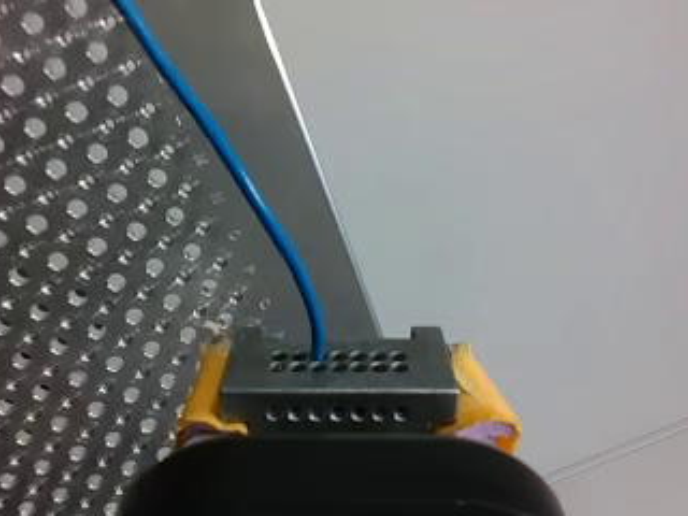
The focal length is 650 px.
<question>Tell me how far into the scene pixel (529, 265) sits, measured from the camera.</question>
<answer>38.6 cm.</answer>
<question>Tell me how far into the scene pixel (499, 259) sits, measured from the camera.</question>
<answer>37.6 cm.</answer>
<question>Tell me how far into the scene pixel (147, 370) sits, measured from the camera.</question>
<answer>33.8 cm.</answer>
<question>Tell me how far into the scene pixel (336, 67) sits, measured from the camera.</question>
<answer>31.1 cm.</answer>
